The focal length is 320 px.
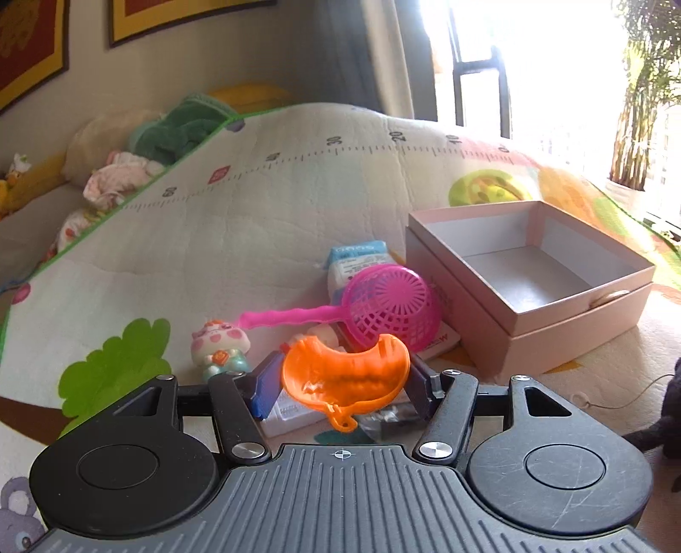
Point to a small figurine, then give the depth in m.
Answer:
(217,349), 0.229 m

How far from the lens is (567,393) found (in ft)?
0.591

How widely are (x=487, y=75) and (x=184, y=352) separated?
306.9 cm

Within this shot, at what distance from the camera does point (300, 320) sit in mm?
247

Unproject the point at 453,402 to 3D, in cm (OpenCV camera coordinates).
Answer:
(3.1, 3.3, 8.0)

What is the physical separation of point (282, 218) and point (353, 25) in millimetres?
648

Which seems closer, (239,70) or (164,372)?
(164,372)

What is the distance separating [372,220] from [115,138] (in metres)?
0.881

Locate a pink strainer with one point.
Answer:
(392, 311)

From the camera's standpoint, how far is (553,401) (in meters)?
0.071

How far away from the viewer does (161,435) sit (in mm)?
61

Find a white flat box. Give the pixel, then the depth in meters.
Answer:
(290, 415), 0.197 meters

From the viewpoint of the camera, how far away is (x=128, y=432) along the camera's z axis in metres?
0.058

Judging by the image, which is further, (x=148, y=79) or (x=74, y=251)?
(x=148, y=79)

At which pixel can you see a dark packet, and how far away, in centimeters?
(383,419), 17.1 centimeters

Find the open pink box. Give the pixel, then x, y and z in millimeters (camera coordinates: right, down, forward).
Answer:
[575,336], at (175, 41, 190)

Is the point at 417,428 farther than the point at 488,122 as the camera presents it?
No

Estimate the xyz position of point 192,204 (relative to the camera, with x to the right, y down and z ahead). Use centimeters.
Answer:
(-22.8, -11.7, 43.9)

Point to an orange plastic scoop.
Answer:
[345,377]

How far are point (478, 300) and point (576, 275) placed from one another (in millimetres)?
207

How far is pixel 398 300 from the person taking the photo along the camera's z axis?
0.791 ft

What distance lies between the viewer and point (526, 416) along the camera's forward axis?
6.7 cm

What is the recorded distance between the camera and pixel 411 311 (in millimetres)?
240
